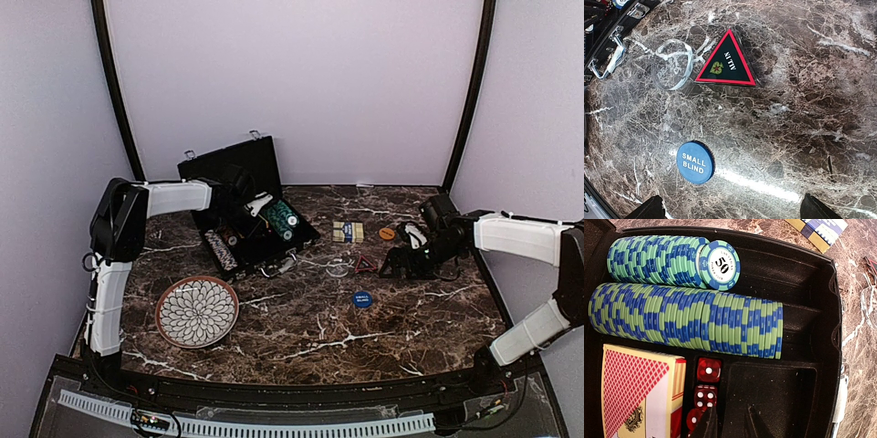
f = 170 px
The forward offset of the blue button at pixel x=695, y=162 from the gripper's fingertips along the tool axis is 8 centimeters.
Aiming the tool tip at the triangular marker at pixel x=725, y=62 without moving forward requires 1 centimeter left and 7 centimeters up.
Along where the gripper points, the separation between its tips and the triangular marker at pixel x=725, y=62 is 10 centimeters.
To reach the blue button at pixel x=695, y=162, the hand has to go left.
